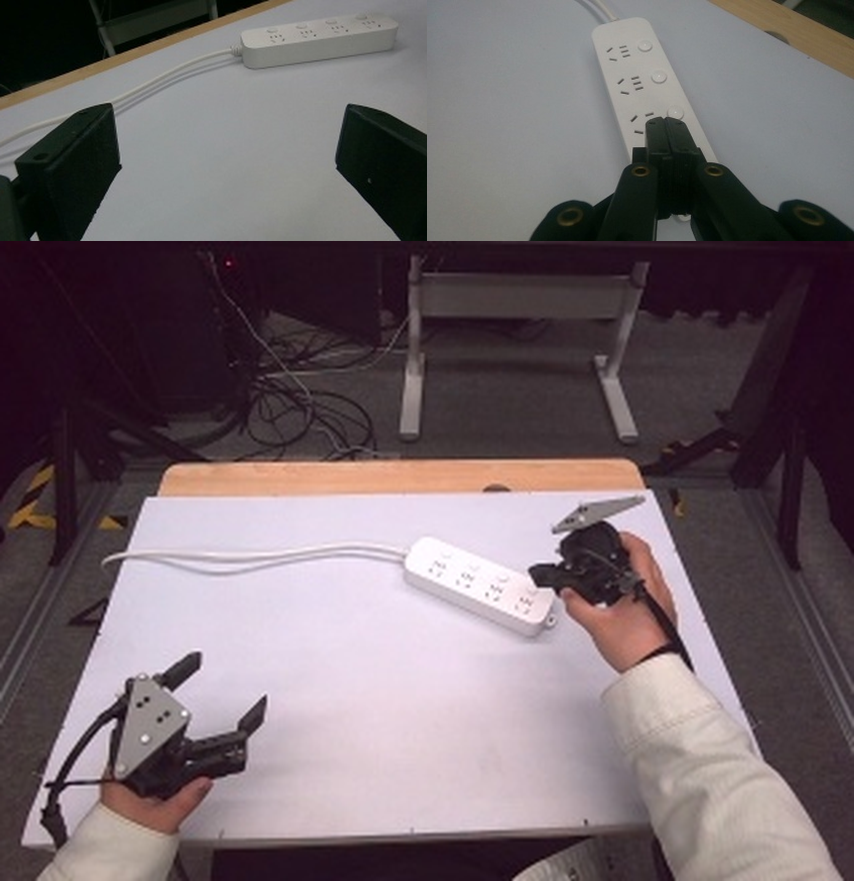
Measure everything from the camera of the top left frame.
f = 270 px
Operator: From end to end, how long is the power strip at (319,39)? (Unit: inches) Answer in JSON.
Robot: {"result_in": 7.8}
